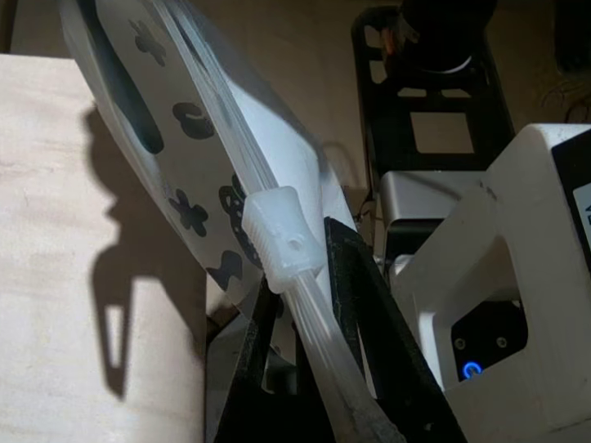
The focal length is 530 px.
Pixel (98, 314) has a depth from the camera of 261 millimetres.
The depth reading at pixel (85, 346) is 252 millimetres.
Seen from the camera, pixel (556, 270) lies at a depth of 236 millimetres.
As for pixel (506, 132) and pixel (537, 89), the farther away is pixel (537, 89).
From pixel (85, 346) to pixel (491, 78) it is 498 millimetres.
